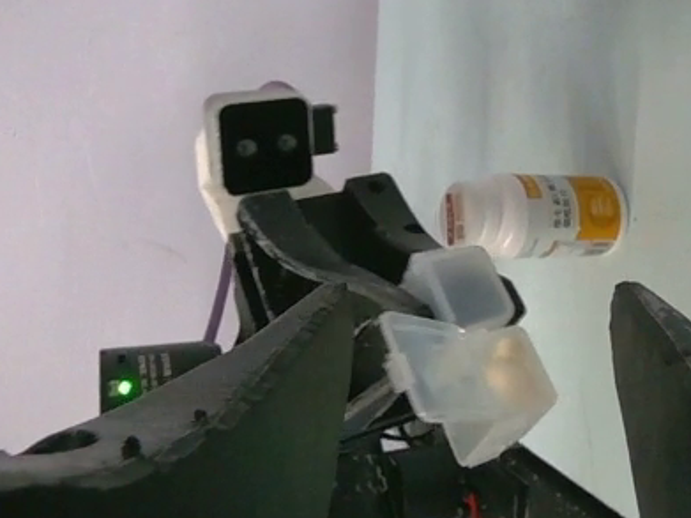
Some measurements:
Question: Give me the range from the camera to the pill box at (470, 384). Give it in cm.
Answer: Maybe 21.0 cm.

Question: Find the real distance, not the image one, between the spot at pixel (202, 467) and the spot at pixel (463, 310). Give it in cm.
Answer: 15.2 cm or so.

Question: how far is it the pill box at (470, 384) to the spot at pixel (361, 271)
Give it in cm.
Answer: It comes to 6.4 cm.

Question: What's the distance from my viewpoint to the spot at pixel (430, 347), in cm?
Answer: The camera is 21.7 cm from the spot at pixel (430, 347).

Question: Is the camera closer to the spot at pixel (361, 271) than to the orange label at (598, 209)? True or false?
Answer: true

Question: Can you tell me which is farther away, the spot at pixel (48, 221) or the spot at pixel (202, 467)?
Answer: It would be the spot at pixel (48, 221).

